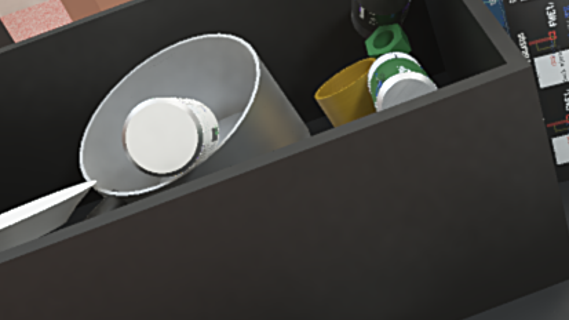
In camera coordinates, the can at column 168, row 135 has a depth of 0.720 m.
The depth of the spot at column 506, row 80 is 0.597 m.
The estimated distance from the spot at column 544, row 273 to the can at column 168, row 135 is 0.336 m.
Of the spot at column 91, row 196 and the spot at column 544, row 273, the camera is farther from the spot at column 91, row 196.
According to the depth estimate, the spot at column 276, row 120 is 0.817 m from the camera.
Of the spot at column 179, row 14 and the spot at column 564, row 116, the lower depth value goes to the spot at column 564, row 116.
